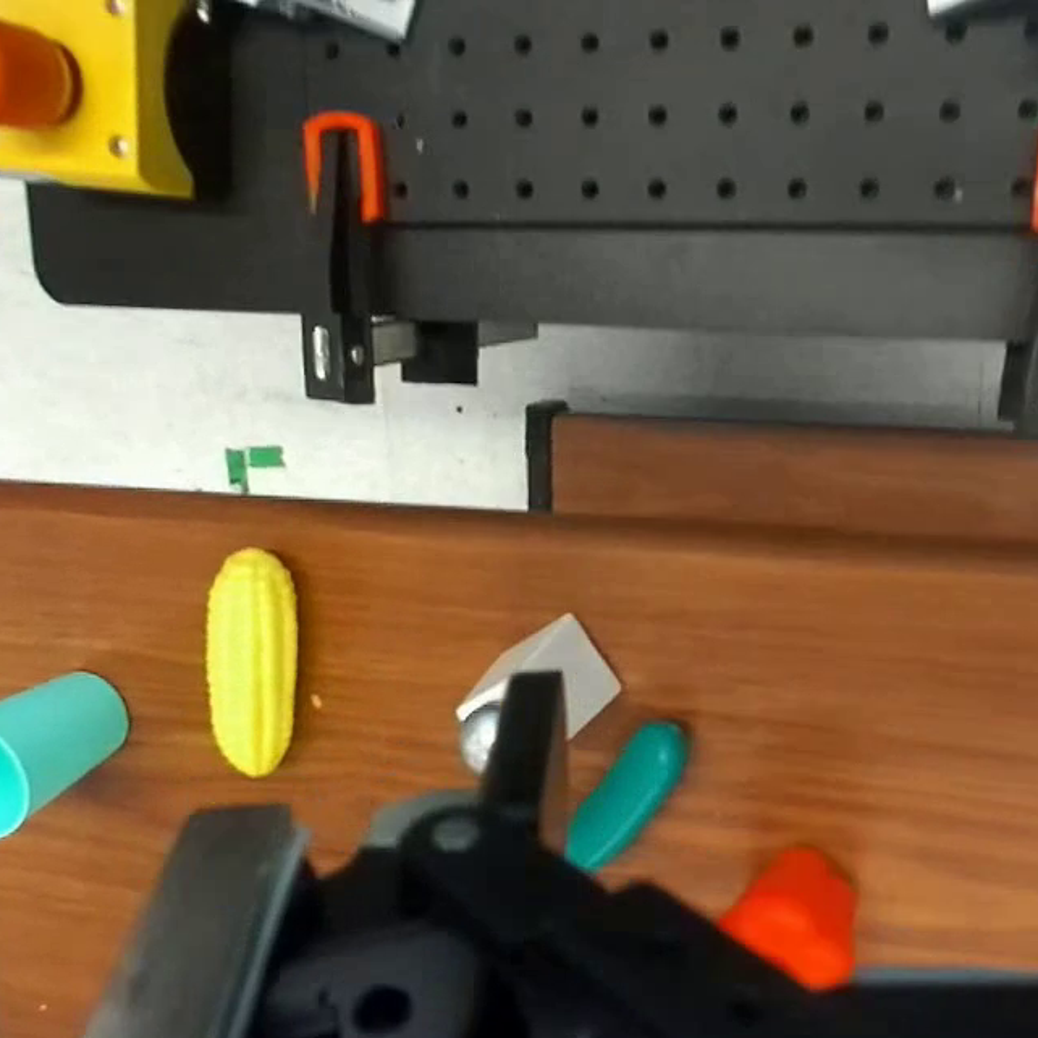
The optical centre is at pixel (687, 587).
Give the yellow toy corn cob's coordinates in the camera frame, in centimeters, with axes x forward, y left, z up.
(46.5, 16.9, -3.1)
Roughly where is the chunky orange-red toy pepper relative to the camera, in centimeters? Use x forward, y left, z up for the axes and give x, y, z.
(39.2, -3.9, -11.0)
